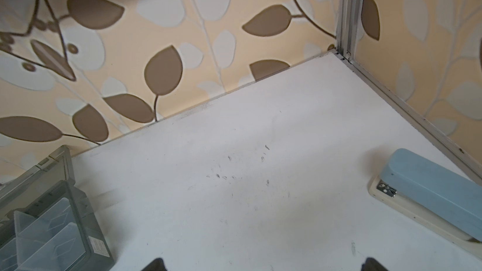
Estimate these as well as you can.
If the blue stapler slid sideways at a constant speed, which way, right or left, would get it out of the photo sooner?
right

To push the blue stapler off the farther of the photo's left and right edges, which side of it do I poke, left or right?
right

